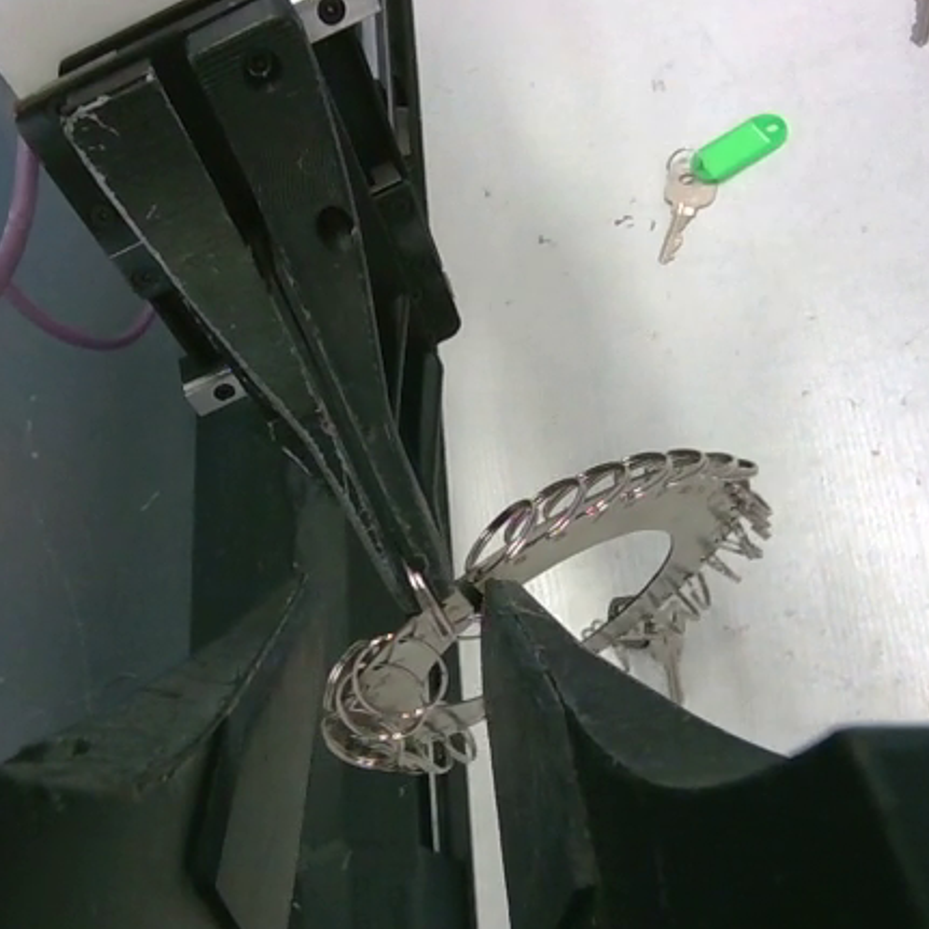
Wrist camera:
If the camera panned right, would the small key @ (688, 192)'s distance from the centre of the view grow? no
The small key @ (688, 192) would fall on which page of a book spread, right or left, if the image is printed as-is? right
